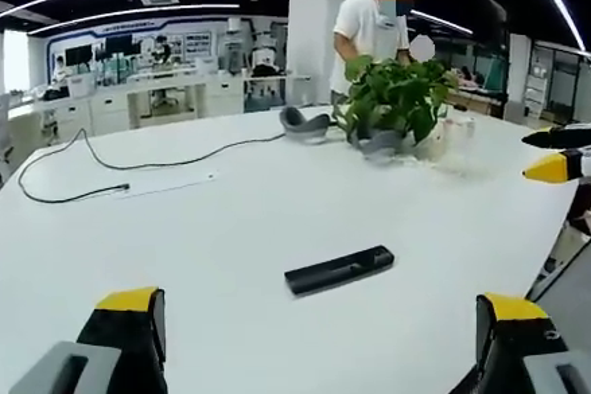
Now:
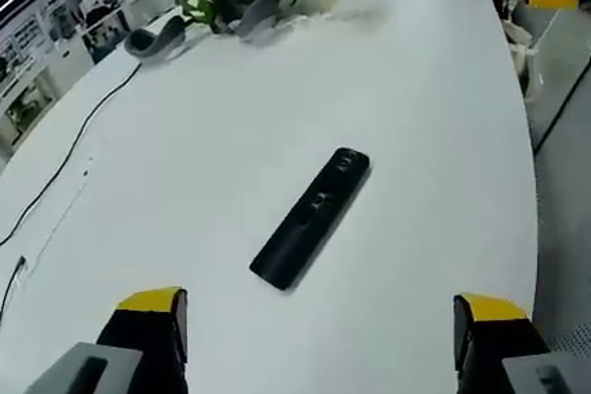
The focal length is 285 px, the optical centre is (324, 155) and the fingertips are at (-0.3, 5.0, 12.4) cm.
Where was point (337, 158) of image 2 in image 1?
[375, 249]
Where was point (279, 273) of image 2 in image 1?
[300, 287]
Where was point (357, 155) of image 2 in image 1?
[389, 254]
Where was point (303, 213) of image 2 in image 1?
[335, 265]
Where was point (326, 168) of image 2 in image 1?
[365, 251]
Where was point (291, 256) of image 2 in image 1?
[313, 281]
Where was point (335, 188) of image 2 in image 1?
[365, 264]
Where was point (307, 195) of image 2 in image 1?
[344, 258]
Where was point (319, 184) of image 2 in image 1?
[356, 257]
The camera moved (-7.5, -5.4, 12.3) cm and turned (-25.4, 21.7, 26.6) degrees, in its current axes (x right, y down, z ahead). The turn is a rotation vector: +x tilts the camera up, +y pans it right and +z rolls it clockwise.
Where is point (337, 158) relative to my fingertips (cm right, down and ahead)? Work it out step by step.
Same point in image 1: (375, 249)
Lens distortion: too large to triangulate
Estimated depth ~ 28.1 cm
Right of the camera = (x - centre x) * depth / focal length = (337 - 324) * 28.1 / 285 = 1.3 cm
Down from the camera = (y - centre y) * depth / focal length = (158 - 155) * 28.1 / 285 = 0.3 cm
Offset = (right, down, depth) - fingertips = (1.3, 0.3, 28.1) - (-0.3, 5.0, 12.4) = (1.6, -4.7, 15.7) cm
Between the fingers? no
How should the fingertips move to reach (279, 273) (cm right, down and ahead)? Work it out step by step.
Same point in image 1: (300, 287)
Lens distortion: small
With the camera's turn undone = (300, 287) rotated by (25.4, -21.7, -26.6) degrees = (227, 181)
Shift in y = 181 - 273 = -92 px
Pixels from centre = 181 - 155 = 26 px
Depth = (focal length * move down - pixels from centre * move ahead) / shift = (285 * (-5.4) - 26 * 12.3) / (-92) = (-1539 - 319.8) / (-92) = -1858.8 / (-92) = 20.2 cm
Right of the camera ~ -3.4 cm
Down from the camera ~ 9.0 cm
Offset = (right, down, depth) - fingertips = (-3.4, 9.0, 20.2) - (-0.3, 5.0, 12.4) = (-3.1, 4.0, 7.8) cm
Between the fingers? no
